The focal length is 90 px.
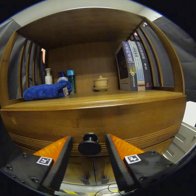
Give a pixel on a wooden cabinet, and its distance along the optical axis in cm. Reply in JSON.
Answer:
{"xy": [91, 119], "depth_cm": 16.4}

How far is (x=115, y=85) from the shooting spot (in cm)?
54.2

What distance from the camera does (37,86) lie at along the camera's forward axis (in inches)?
11.52

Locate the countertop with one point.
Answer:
(86, 99)

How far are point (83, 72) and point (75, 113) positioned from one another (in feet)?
1.40

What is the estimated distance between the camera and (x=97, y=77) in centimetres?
53.4

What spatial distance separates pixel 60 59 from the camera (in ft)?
1.66

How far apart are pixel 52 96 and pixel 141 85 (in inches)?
13.49

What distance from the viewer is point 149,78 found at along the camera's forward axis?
0.33 m

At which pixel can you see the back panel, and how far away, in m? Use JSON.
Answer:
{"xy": [86, 65], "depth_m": 0.521}

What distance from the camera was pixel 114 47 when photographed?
1.685ft

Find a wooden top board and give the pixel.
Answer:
[80, 25]

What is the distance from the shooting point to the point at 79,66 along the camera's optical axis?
519 millimetres

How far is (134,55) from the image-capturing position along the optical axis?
12.44 inches

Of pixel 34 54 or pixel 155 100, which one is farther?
pixel 34 54

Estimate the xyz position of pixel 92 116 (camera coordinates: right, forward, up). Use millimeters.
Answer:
(-10, 164, -40)

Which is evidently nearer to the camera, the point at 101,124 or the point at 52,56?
the point at 101,124

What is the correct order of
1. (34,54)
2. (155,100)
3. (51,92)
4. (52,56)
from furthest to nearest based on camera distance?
(52,56), (34,54), (51,92), (155,100)

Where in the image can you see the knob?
[89, 146]

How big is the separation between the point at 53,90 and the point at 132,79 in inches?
11.80

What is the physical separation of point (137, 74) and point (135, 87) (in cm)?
6.5

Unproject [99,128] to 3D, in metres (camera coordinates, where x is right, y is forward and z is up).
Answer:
(0.004, 0.166, -0.068)
